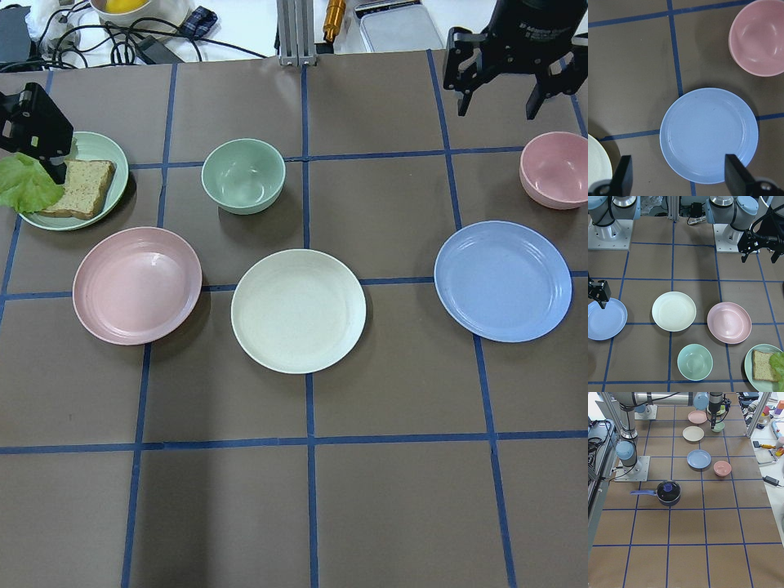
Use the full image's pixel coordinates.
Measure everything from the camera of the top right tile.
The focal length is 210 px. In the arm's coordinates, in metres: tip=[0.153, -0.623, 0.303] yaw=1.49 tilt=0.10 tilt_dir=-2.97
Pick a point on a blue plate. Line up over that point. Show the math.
Blue plate: at (709, 135)
Spot straight below the gripper: (672, 116)
Offset right in the image ≈ 0.084 m
Offset up in the image ≈ -0.045 m
Image right, in the arm's axes = (cos(yaw), sin(yaw)) = (cos(1.49), sin(1.49)) = (0.081, 0.997)
Image up, in the arm's axes = (-sin(yaw), cos(yaw)) = (-0.997, 0.081)
Move = offset right × image right + offset up × image up = 0.084 × (0.081, 0.997) + (-0.045) × (-0.997, 0.081) = (0.052, 0.080) m
Target = tip + move = (0.153, -0.623) + (0.052, 0.080) = (0.205, -0.543) m
Length of the move = √(0.052² + 0.080²) = 0.095 m
Lined up before the move (within 0.02 m)? 0.095 ≥ 0.02, so no
